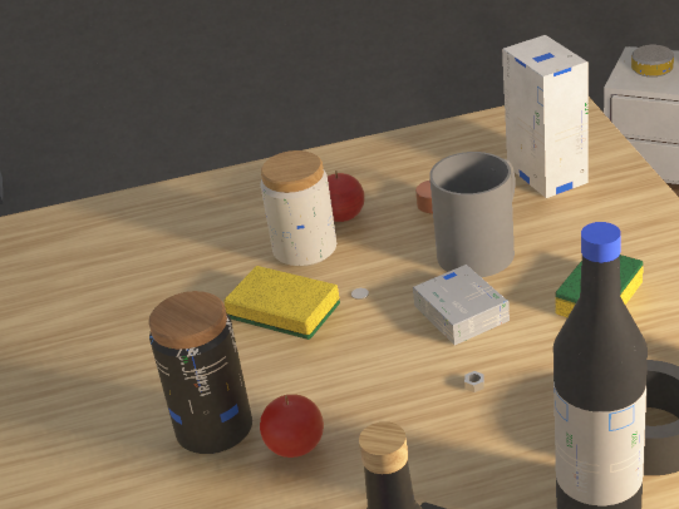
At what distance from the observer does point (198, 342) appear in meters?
1.13

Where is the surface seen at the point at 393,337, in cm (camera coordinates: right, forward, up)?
(5.9, 132.9, -9.1)

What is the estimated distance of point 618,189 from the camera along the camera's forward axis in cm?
151.0

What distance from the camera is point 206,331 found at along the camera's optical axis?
3.716ft

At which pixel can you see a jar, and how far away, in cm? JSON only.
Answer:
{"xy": [298, 208], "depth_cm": 140.1}

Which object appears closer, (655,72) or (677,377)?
(677,377)

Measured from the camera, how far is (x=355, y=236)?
1.50 m

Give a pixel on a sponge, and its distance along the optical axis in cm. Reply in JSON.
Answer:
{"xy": [283, 302], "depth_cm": 135.9}

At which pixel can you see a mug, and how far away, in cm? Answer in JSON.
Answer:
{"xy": [473, 217], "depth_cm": 134.9}

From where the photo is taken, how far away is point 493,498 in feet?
3.69

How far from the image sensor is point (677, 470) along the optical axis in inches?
44.20

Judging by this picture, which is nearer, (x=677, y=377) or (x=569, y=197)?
(x=677, y=377)

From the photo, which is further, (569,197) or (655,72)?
(655,72)

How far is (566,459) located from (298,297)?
422 millimetres

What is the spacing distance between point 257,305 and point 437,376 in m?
0.22

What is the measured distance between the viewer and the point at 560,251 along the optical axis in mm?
1421

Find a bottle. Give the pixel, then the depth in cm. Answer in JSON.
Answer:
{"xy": [600, 398], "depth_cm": 97.8}

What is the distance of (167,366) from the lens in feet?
3.78

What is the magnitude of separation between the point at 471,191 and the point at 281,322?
10.95 inches

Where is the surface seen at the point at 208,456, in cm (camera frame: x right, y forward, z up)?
(-12.9, 121.4, -20.0)

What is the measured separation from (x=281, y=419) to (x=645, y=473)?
1.126ft
